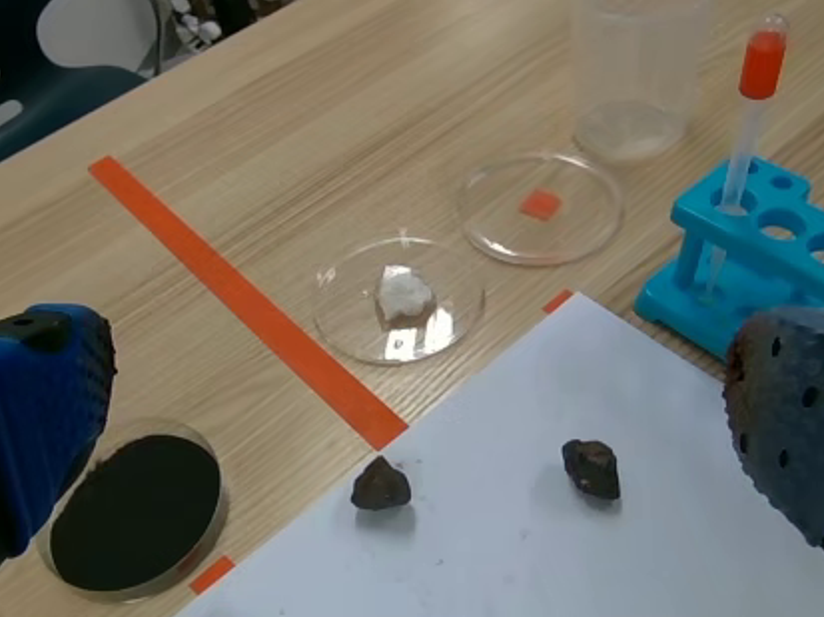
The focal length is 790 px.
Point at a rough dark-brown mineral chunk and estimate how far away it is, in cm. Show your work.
Location: (380, 488)
Endpoints: (354, 484), (408, 484)
Size in the image = 408 − 354 = 54 px
Physical size ≈ 2.3 cm
Distance = focal length × physical size / size in the image = 790 × 2.3 / 54 = 33.6 cm
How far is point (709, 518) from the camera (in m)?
0.32
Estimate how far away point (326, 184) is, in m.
0.50
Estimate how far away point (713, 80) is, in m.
0.50
